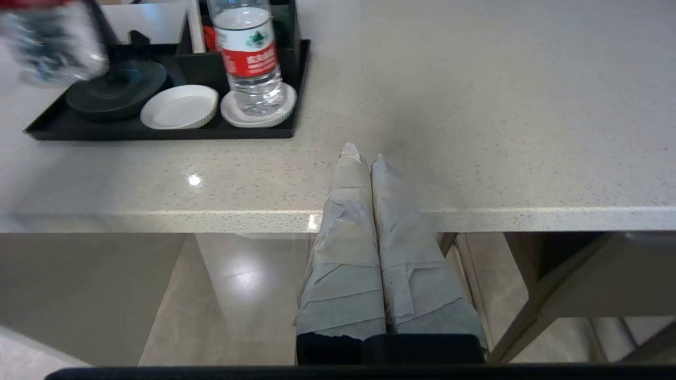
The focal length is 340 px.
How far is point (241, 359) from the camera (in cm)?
116.7
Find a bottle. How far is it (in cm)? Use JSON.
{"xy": [240, 16], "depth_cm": 36.8}
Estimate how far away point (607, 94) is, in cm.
47.7
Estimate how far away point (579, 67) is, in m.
0.522
